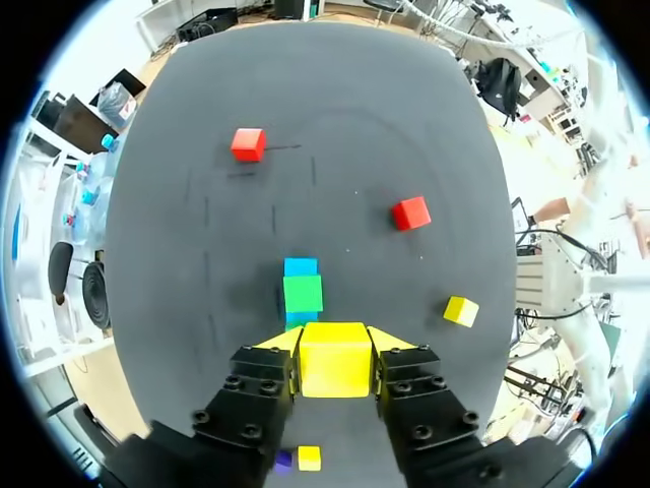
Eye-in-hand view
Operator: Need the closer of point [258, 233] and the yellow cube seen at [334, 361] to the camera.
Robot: the yellow cube seen at [334, 361]
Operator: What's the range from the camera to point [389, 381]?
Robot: 6.5 cm
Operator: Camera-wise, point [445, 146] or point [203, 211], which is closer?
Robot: point [203, 211]
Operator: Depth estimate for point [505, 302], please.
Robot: 26.3 cm
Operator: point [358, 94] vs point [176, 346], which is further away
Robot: point [358, 94]
